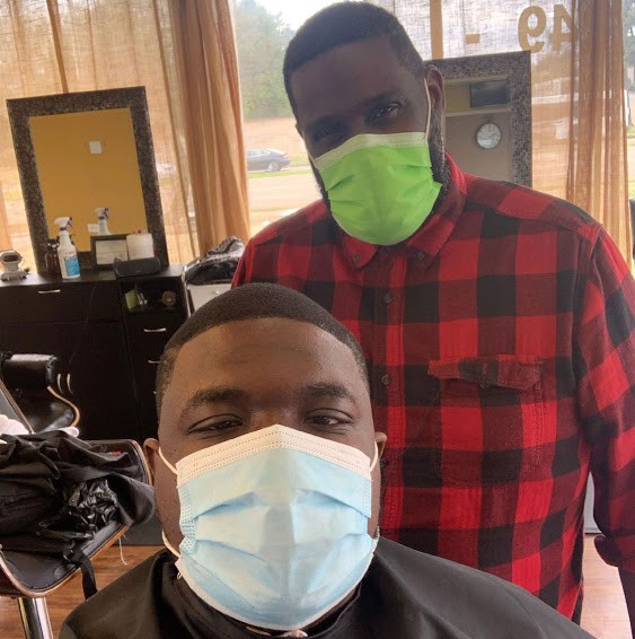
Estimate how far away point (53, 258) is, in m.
3.31
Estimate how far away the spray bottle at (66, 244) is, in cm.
319.7
